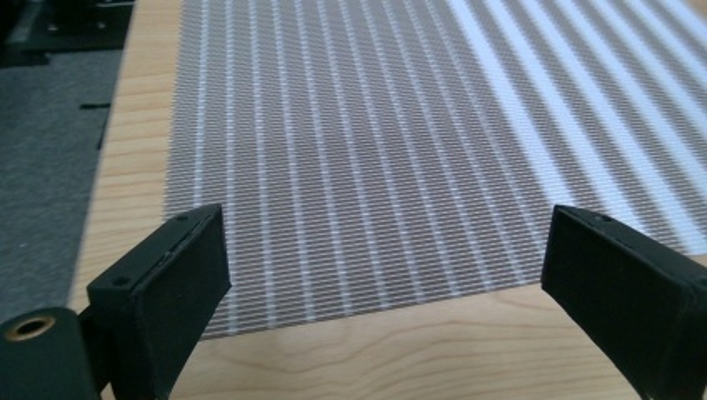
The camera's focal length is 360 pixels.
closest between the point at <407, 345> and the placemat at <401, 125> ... The point at <407, 345>
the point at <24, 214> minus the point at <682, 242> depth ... 725 mm
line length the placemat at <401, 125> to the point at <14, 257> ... 1037 mm
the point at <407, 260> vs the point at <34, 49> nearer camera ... The point at <407, 260>
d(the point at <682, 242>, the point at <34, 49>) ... 1508 mm
